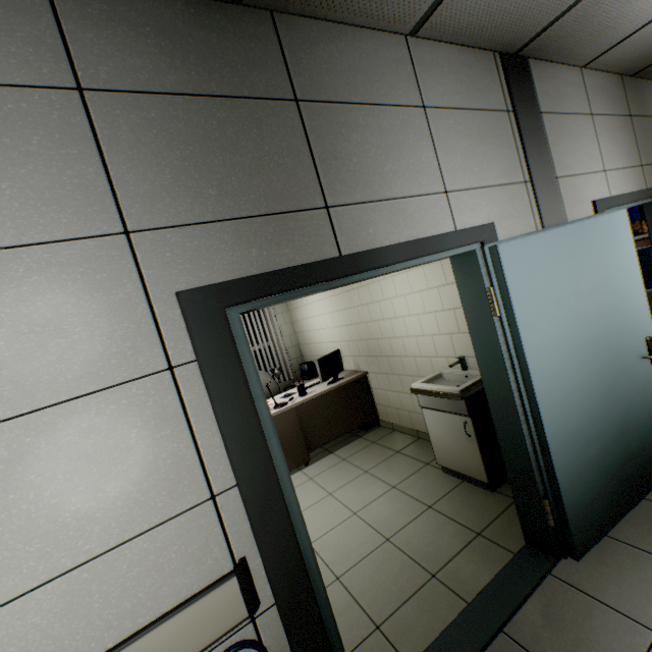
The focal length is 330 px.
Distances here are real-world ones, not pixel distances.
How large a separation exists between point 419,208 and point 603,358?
1708mm

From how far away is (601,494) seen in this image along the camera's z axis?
215 centimetres

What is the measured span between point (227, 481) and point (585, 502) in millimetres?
2266

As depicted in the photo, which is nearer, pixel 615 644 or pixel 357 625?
pixel 615 644

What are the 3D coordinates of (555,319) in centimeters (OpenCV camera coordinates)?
(145, -4, 206)

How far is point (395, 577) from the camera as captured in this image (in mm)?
2322

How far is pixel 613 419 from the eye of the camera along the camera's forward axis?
2.24 m

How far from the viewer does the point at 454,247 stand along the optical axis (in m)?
1.84

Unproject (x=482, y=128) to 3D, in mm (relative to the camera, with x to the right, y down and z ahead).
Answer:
(994, -1253, 2072)

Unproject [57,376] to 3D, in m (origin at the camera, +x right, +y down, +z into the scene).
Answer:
(-0.82, 0.15, 1.00)

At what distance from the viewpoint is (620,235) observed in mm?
2398

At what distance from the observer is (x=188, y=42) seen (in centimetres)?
126

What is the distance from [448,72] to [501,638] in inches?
127

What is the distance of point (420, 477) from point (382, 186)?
295 centimetres

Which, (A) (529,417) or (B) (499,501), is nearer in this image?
(A) (529,417)

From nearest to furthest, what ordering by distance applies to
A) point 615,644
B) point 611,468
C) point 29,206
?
1. point 29,206
2. point 615,644
3. point 611,468

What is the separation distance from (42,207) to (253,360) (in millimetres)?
825

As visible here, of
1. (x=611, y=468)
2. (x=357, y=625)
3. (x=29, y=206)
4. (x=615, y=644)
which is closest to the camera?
(x=29, y=206)

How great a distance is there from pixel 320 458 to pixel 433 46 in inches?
171

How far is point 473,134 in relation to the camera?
2.03 meters

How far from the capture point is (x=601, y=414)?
2.19 m

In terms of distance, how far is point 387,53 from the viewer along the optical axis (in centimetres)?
174

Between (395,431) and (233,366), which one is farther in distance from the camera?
(395,431)
